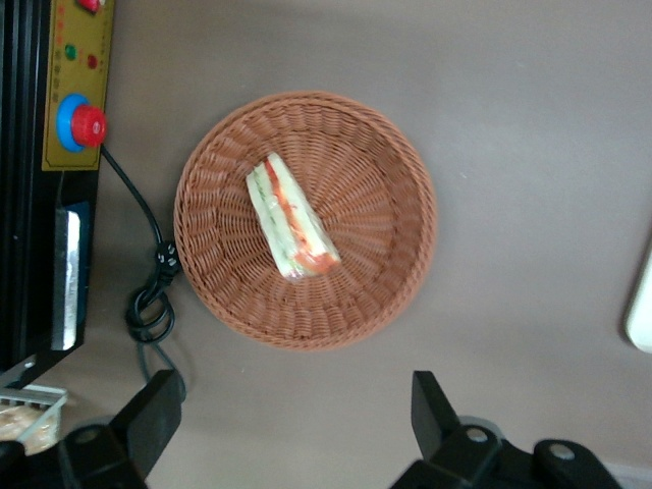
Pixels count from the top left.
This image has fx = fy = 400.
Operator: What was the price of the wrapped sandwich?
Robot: The price of the sandwich cannot be determined from the photo.
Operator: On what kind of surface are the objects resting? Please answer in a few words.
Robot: A plain, smooth grey surface
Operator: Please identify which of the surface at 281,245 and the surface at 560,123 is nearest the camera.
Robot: surface at 281,245
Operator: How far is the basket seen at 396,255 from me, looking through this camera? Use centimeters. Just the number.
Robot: 48.1
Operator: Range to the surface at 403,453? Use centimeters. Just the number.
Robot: 56.9
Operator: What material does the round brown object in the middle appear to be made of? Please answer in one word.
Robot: Wicker
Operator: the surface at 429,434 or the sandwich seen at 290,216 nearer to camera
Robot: surface at 429,434
